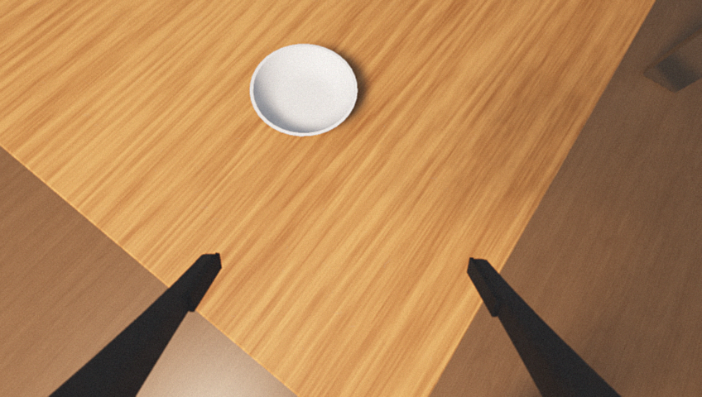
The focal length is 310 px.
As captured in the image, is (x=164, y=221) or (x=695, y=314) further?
(x=695, y=314)

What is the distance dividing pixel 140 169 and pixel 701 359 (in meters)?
1.460

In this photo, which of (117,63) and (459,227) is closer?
(459,227)

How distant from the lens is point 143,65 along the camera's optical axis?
0.343 meters

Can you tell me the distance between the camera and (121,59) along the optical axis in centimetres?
34.4

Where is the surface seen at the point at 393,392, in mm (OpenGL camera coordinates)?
(36, -166, -267)

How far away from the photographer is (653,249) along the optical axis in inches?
39.41

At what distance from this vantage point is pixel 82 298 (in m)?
0.871

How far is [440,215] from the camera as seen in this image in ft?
1.029

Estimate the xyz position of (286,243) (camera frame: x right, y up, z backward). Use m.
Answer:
(-0.061, -0.043, -0.298)

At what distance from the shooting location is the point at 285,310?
281 millimetres

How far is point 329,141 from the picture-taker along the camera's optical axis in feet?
1.081

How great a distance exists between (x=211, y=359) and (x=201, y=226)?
0.723 metres

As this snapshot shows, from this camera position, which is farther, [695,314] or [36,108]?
[695,314]

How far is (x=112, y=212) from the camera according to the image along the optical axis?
0.297 m

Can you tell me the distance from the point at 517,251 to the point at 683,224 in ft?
1.907

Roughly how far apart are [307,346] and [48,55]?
0.411 meters
